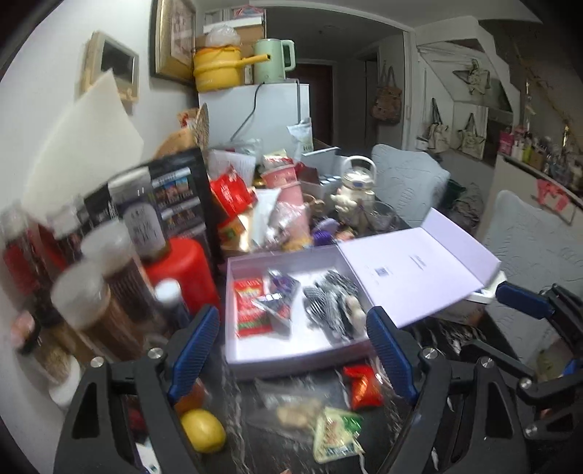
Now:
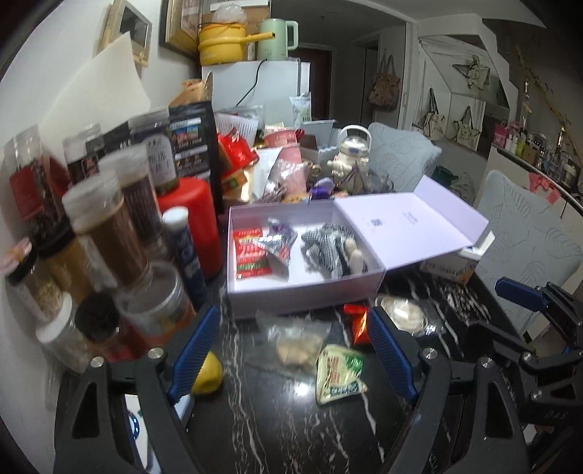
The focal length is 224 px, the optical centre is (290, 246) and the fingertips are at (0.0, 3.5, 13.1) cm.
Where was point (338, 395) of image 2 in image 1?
[335, 455]
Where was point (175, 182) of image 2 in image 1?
[165, 249]
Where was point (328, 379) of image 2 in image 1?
[326, 441]
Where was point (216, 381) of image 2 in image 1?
[219, 444]
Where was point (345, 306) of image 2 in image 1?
[346, 368]
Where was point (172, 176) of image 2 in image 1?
[162, 244]
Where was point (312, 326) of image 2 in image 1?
[311, 391]
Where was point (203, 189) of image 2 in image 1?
[196, 254]
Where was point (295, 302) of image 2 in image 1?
[295, 366]
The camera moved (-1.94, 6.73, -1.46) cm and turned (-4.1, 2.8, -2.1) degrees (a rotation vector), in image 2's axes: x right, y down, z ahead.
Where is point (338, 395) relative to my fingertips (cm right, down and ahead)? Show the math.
Match in image 1: (335, 455)
Lens distortion: too large to triangulate
Depth ≈ 20.5 cm
Right of the camera ≈ 5.4 cm
Down from the camera ≈ 16.6 cm
From the fingertips = (right, down, depth) − fingertips = (5.4, 16.6, 20.5) − (0.0, 3.5, 13.1) = (5.4, 13.1, 7.4) cm
Between the fingers? no
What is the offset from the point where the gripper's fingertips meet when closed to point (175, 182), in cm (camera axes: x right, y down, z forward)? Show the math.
Match in image 1: (165, 249)
Lens distortion: too large to triangulate
Depth ≈ 27.1 cm
Right of the camera ≈ -15.9 cm
Down from the camera ≈ -8.9 cm
From the fingertips = (right, down, depth) − fingertips = (-15.9, -8.9, 27.1) − (0.0, 3.5, 13.1) = (-15.9, -12.4, 14.0) cm
Between the fingers? no
